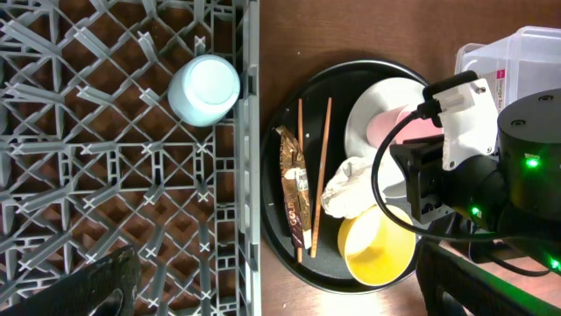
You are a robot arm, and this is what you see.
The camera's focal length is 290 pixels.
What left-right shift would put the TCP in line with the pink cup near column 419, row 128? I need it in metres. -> Measured left/right from the fingertips, the pink cup near column 419, row 128 sits 0.159 m to the right.
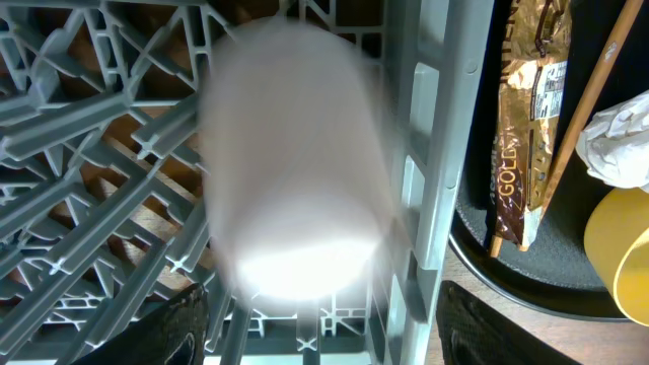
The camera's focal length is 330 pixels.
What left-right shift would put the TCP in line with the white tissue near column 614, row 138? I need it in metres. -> Measured left/right from the fingertips, the white tissue near column 614, row 138 sits 0.162 m to the right.
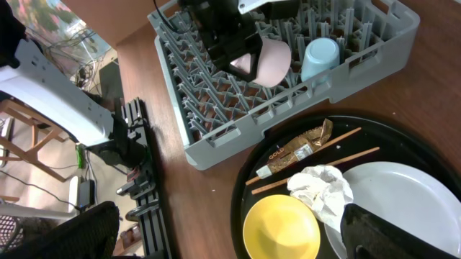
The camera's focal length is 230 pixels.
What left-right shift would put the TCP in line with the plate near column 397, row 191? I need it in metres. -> Measured left/right from the fingertips, the plate near column 397, row 191 sits 0.268 m to the right.
